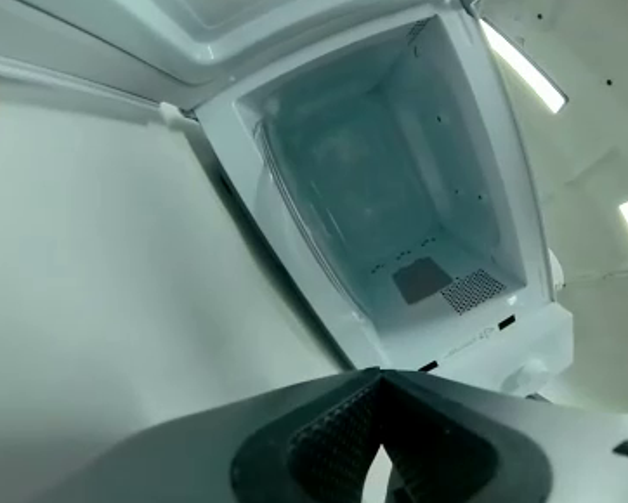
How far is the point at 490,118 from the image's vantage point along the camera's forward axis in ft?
0.544

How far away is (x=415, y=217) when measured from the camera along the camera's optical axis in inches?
17.71

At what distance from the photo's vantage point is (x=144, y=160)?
0.145 meters

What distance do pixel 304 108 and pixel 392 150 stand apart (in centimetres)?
16.2

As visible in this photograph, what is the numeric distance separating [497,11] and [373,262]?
10.951 feet

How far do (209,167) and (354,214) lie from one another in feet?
0.957

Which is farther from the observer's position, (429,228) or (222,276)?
(429,228)

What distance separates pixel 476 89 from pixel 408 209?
29.6cm

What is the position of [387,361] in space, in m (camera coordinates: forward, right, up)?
(0.252, 0.072, -0.115)

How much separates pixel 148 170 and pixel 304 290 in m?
0.142

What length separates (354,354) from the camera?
24.7 cm

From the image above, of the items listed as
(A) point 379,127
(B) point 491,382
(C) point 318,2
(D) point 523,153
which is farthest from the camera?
(A) point 379,127

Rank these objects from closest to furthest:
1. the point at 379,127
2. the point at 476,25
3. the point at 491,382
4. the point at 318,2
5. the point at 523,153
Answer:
the point at 318,2, the point at 476,25, the point at 523,153, the point at 491,382, the point at 379,127

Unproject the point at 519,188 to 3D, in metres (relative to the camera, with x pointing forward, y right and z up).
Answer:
(0.183, 0.181, 0.057)

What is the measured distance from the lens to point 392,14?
0.143 metres

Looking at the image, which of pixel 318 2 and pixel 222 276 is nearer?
pixel 318 2

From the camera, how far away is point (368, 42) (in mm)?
164

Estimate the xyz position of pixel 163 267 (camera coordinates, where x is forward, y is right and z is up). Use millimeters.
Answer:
(129, -75, -9)

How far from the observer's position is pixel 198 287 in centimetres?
14.7

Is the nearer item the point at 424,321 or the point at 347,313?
the point at 347,313

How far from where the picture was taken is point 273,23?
0.388ft

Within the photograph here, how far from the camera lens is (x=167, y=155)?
168mm

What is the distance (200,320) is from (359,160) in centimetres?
37.1
